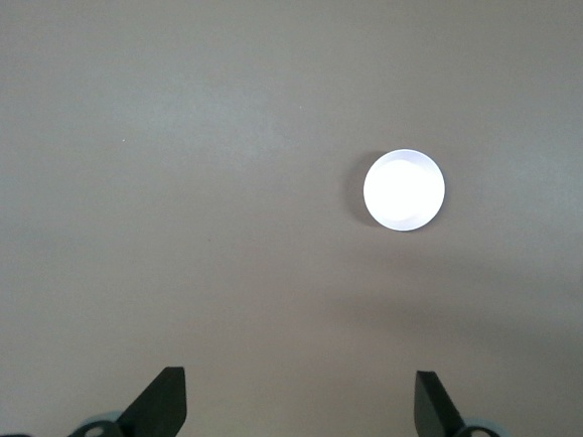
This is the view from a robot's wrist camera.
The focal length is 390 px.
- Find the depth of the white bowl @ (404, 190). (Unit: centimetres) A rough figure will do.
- approx. 62 centimetres
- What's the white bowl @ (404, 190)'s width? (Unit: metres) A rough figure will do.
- approx. 0.12 metres
